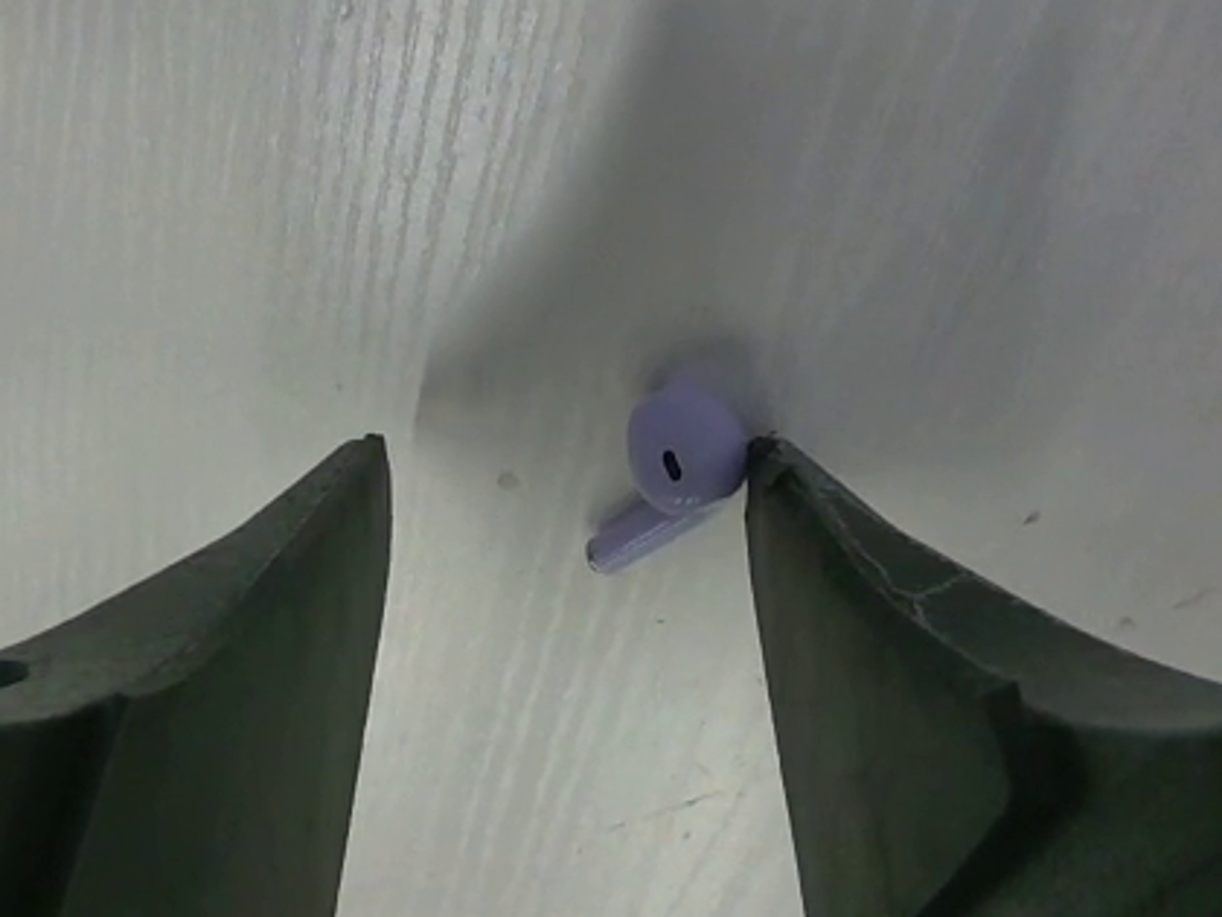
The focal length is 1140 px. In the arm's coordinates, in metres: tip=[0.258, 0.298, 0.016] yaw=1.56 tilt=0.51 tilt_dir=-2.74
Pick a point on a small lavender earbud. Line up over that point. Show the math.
Small lavender earbud: at (688, 443)
Going straight down, the gripper lands at: (578, 437)
Offset right in the picture ≈ 0.016 m
Offset up in the picture ≈ 0.005 m
Picture right, in the arm's axes = (cos(yaw), sin(yaw)) = (cos(1.56), sin(1.56)) = (0.011, 1.000)
Picture up, in the arm's axes = (-sin(yaw), cos(yaw)) = (-1.000, 0.011)
Move = offset right × picture right + offset up × picture up = 0.016 × (0.011, 1.000) + 0.005 × (-1.000, 0.011) = (-0.005, 0.016) m
New position = tip + move = (0.258, 0.298) + (-0.005, 0.016) = (0.253, 0.314) m
Distance to move = √((-0.005)² + 0.016²) = 0.017 m
Lined up already (within 0.02 m)? 0.017 < 0.02, so yes
